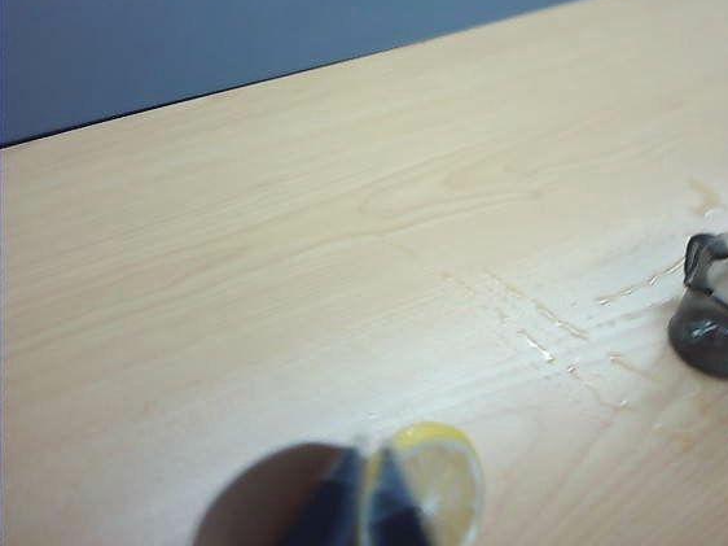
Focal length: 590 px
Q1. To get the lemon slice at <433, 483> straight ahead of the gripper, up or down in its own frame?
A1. down

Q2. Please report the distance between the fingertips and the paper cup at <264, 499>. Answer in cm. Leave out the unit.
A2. 12.9

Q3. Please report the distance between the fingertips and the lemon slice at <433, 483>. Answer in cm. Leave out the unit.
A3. 10.6

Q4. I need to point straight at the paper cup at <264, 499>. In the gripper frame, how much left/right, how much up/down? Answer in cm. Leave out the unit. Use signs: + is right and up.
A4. -4.6, -9.9

